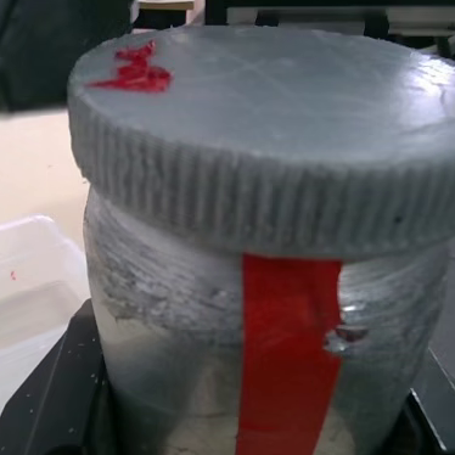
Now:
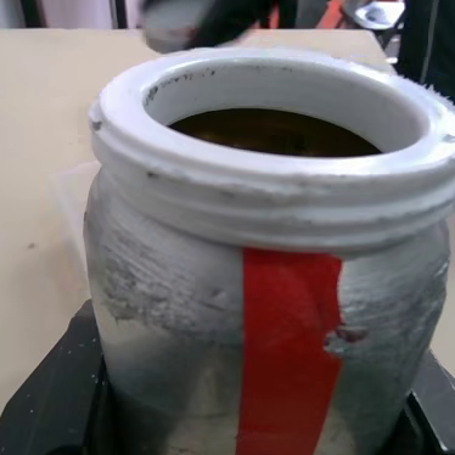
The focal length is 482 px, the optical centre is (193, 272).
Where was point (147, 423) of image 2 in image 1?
on the gripper
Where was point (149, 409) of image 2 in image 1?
on the gripper
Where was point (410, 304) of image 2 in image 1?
on the gripper
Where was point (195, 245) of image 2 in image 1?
moved
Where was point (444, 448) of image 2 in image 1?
on the gripper
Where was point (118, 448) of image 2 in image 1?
on the gripper
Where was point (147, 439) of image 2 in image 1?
on the gripper
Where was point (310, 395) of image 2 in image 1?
on the gripper
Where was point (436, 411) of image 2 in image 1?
on the gripper
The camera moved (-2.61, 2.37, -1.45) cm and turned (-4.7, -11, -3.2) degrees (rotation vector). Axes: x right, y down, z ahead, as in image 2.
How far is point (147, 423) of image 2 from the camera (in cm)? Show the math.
Match in image 1: it moves with the camera, so can't triangulate
Estimated depth ≈ 6.2 cm
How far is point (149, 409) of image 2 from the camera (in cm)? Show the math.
Match in image 1: it moves with the camera, so can't triangulate
Estimated depth ≈ 6.1 cm
